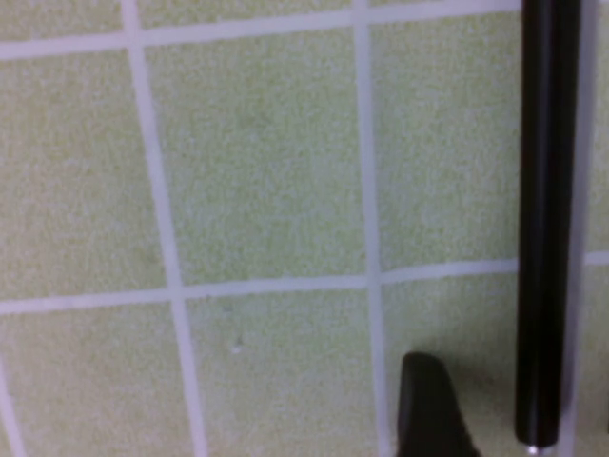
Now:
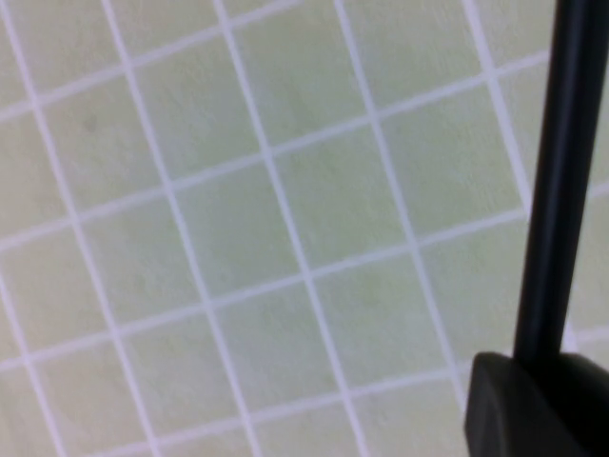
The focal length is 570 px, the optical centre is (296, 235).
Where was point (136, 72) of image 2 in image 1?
out of view
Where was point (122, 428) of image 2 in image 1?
out of view
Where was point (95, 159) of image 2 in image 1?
out of view
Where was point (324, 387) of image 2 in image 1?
[135, 264]
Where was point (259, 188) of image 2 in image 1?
out of view
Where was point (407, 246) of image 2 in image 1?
[349, 16]
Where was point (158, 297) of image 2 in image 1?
out of view
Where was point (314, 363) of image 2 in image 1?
[122, 217]
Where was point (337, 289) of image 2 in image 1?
[190, 79]
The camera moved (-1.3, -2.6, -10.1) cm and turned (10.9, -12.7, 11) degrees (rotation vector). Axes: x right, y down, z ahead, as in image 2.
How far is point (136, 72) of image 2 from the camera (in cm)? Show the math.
In image 1: out of view, so can't triangulate
Depth by eye ≈ 21.2 cm
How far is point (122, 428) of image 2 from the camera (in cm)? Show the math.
In image 1: out of view, so can't triangulate
Depth by eye ≈ 23.3 cm
